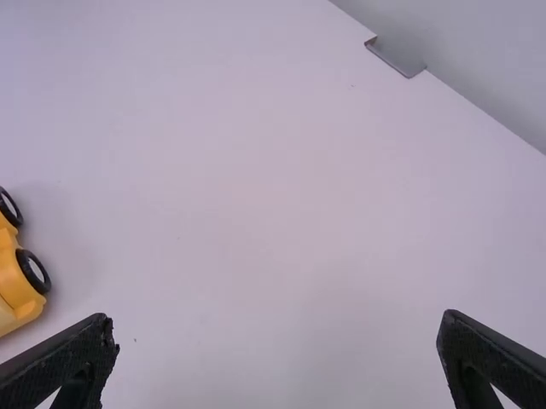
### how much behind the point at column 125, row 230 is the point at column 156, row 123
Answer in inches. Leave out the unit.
1.8

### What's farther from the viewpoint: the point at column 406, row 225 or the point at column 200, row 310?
point at column 406, row 225

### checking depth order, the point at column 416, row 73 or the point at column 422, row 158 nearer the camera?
point at column 422, row 158

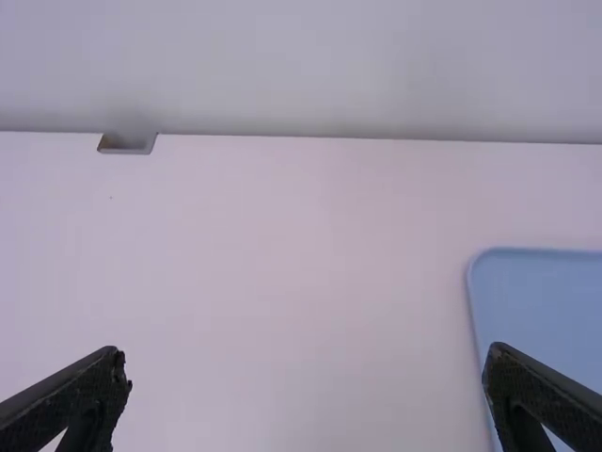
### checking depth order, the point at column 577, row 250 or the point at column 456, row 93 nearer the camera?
point at column 577, row 250

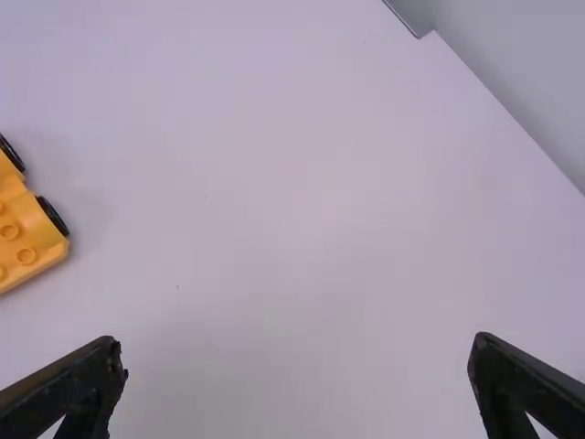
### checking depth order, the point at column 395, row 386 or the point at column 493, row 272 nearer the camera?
point at column 395, row 386

